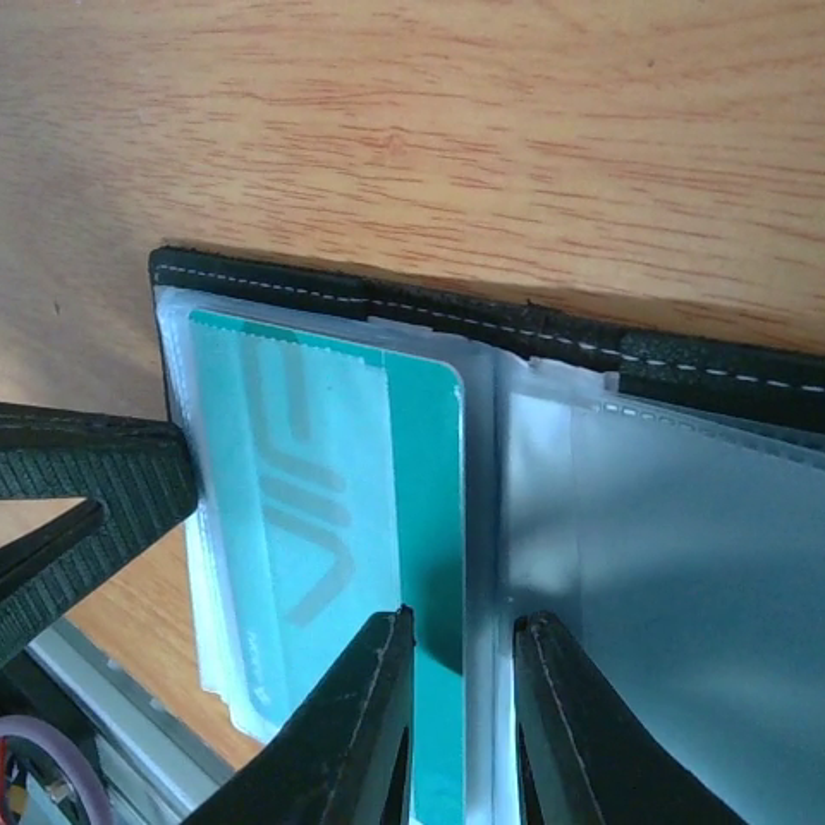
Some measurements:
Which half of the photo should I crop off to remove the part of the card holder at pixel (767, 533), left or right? right
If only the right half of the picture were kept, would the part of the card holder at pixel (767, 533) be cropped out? no
